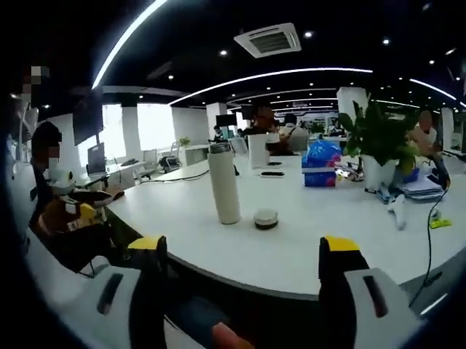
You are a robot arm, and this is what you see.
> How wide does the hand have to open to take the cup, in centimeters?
6.3 cm or so.
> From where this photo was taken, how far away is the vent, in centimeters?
191.9 cm from the camera.
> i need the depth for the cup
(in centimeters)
The cup sits about 37.6 cm away.
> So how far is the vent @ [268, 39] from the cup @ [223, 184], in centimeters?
Somewhere around 281.3 cm.
